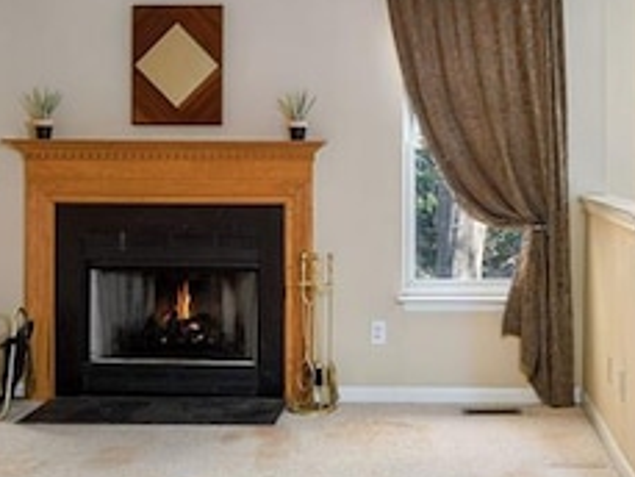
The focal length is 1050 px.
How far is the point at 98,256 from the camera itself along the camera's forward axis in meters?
5.61

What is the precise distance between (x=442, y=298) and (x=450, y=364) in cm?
35

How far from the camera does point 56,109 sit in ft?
18.6

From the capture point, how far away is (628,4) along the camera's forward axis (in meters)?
5.53

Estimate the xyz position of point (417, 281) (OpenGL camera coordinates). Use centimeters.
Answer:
(52, -22, -543)

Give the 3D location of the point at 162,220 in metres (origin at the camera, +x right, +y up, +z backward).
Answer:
(-0.75, 0.10, -5.52)

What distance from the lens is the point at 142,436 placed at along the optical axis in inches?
196

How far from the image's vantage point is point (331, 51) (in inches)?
211

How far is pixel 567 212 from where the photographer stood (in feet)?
16.8

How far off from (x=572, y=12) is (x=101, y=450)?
9.80 ft

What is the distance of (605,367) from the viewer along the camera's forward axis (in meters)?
4.59

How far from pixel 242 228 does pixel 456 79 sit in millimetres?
1312

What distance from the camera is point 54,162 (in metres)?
5.60

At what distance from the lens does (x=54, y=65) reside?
5.65 meters

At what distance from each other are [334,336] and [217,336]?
627 millimetres

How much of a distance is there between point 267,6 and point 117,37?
30.8 inches

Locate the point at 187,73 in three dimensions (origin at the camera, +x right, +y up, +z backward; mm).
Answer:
(-637, 839, -5477)

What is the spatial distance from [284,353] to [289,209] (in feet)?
2.39
